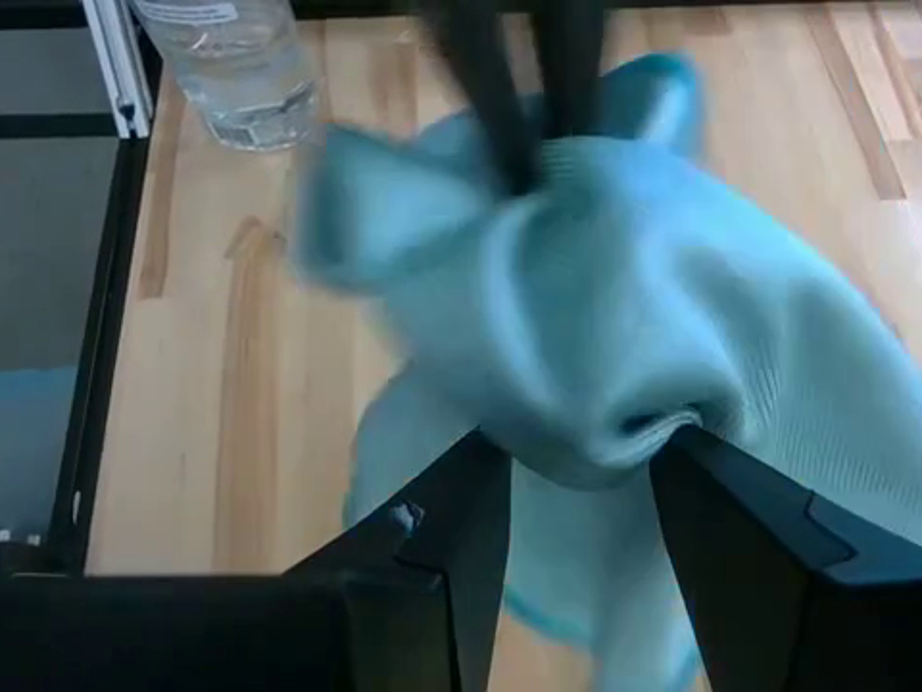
Question: Give the fingertip-relative position of the pale blue microfiber towel at [611, 310], gripper frame. No need to be exact. Tell me briefly.
Answer: 0 cm right, 3 cm up and 1 cm back, gripper frame.

